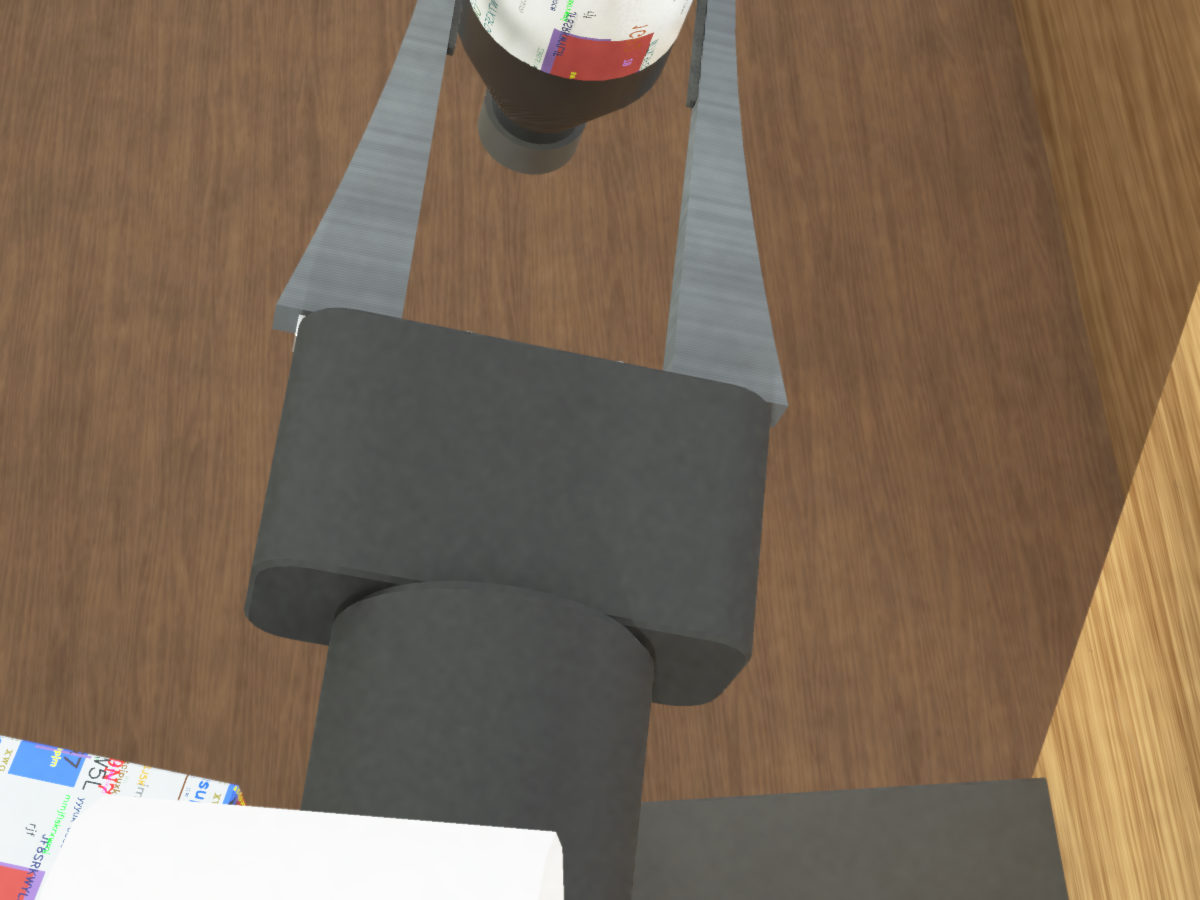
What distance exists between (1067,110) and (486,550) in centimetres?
141.5

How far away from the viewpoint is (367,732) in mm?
417

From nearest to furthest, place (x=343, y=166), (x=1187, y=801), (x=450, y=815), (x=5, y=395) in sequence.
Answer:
(x=450, y=815)
(x=1187, y=801)
(x=5, y=395)
(x=343, y=166)

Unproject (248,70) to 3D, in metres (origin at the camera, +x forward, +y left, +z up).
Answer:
(1.933, 0.321, 0.347)

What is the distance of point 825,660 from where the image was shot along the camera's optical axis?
1.583 m

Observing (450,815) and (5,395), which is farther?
(5,395)

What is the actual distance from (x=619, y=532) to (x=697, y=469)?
24 mm

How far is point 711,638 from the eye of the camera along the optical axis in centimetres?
44.3

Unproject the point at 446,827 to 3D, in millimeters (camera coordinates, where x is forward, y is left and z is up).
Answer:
(273, 20, -49)

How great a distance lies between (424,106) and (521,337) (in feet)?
4.113

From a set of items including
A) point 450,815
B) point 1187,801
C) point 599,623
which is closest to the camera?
point 450,815

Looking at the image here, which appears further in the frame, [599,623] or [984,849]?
[984,849]

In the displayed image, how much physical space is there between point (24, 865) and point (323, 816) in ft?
1.013

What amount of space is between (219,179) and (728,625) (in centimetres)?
148.8

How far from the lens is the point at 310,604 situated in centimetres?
44.9

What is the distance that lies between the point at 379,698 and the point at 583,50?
0.626 ft

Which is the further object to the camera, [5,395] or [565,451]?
[5,395]

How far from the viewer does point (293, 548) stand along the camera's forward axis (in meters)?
0.431

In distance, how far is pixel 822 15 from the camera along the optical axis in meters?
1.952

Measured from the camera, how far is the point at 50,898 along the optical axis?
255 millimetres

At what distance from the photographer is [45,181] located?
186.6 centimetres

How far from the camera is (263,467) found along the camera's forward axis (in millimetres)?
1693

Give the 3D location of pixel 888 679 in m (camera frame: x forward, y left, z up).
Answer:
(1.573, -0.214, -0.171)
